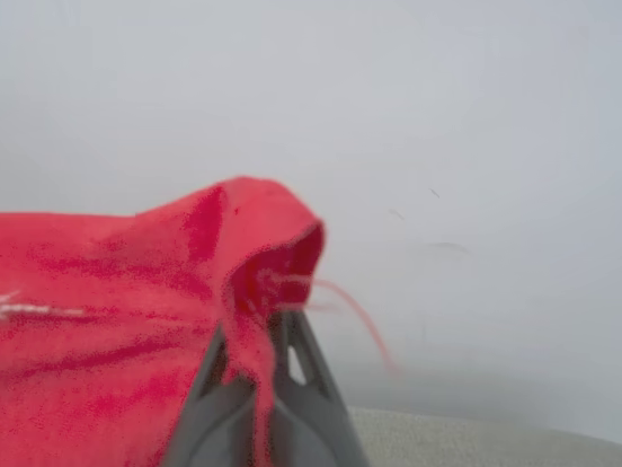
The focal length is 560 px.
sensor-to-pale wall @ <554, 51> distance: 15 inches.
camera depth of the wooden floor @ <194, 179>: No wooden floor visible.
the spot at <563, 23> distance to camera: 15 inches.
